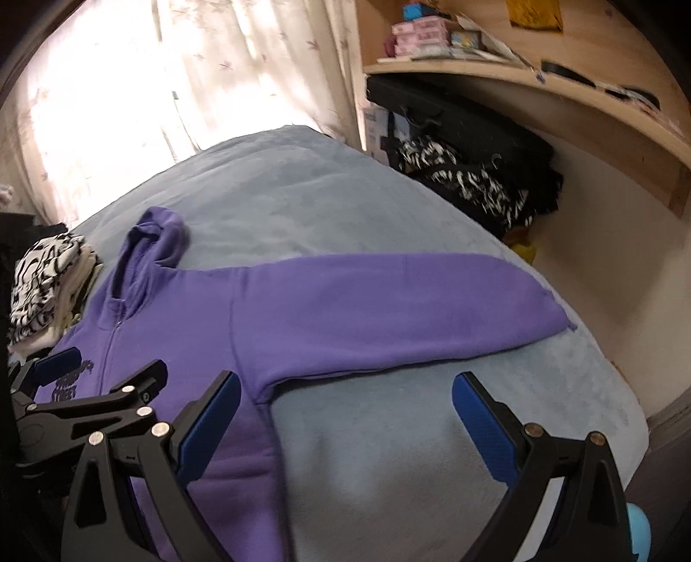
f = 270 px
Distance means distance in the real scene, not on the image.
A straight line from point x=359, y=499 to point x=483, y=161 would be 0.78 m long.
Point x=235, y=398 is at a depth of 0.10 m.
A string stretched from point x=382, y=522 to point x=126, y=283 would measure 0.52 m.
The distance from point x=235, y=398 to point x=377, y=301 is 0.19 m.
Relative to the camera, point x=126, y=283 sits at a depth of 0.36 m.
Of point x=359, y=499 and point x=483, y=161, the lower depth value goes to point x=359, y=499.
